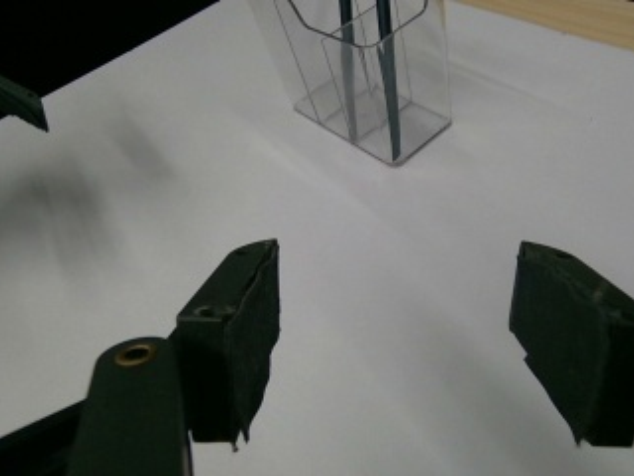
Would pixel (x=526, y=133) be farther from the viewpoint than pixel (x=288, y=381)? Yes.
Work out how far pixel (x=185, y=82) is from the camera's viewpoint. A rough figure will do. 45 cm.
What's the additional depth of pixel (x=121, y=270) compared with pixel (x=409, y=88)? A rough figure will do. 6 cm.
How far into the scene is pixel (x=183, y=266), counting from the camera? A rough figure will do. 29 cm.
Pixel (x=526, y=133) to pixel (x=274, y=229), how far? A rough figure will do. 17 cm.
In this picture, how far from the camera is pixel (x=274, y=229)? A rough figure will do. 29 cm.
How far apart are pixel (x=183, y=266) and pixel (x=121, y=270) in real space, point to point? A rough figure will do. 5 cm.
